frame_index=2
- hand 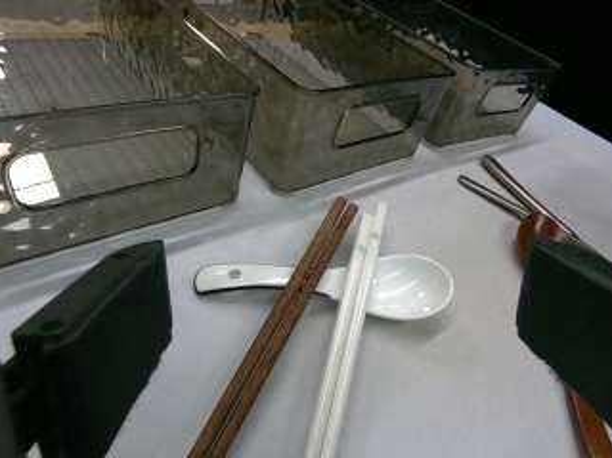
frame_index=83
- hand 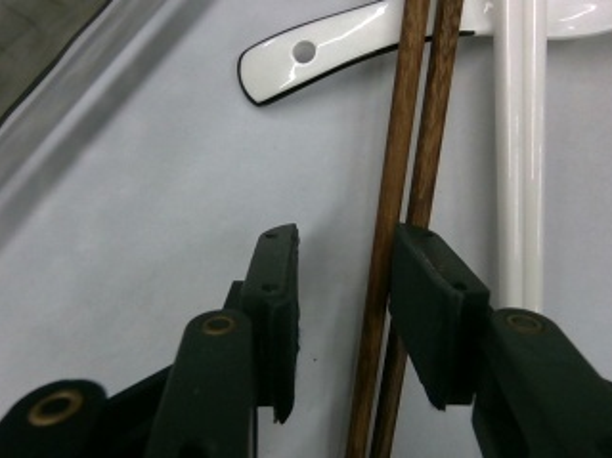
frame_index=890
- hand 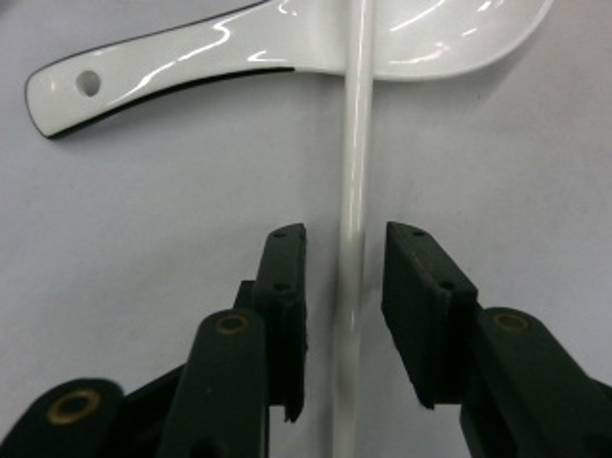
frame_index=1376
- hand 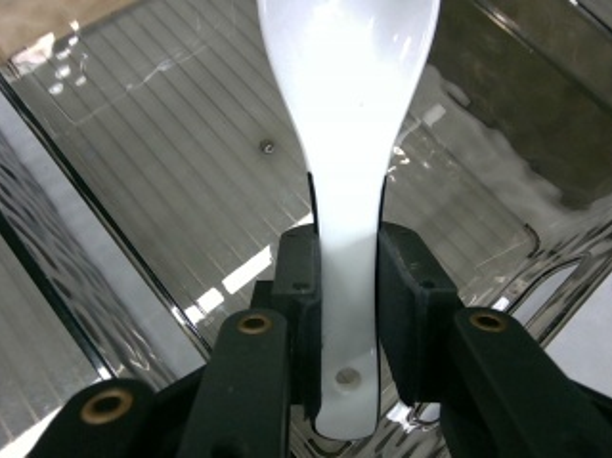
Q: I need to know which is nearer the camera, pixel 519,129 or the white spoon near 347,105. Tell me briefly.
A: Closer: the white spoon near 347,105
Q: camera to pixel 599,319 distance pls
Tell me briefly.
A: Roughly 196 mm from the viewpoint.
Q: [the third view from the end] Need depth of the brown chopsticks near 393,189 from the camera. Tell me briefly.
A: The depth is 101 mm.
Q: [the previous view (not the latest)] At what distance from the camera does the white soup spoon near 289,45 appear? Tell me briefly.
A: I'd say 103 mm.
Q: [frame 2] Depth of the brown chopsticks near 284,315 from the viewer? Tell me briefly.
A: The depth is 198 mm.
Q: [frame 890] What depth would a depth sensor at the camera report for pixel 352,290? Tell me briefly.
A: The depth is 105 mm.
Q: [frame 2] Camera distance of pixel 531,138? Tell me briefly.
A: Maybe 455 mm.
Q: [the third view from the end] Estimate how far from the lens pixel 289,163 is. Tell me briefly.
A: I'd say 124 mm.
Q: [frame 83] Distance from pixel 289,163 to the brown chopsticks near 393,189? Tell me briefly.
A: It comes to 36 mm.
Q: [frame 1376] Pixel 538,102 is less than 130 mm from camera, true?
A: Nope
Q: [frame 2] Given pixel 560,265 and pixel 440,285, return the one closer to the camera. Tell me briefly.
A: Pixel 560,265 is nearer the lens.
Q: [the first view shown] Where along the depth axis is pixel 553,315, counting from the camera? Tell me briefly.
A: It's roughly 80 mm from the lens.
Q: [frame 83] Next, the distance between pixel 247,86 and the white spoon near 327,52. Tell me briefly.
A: About 25 mm, straight-line.
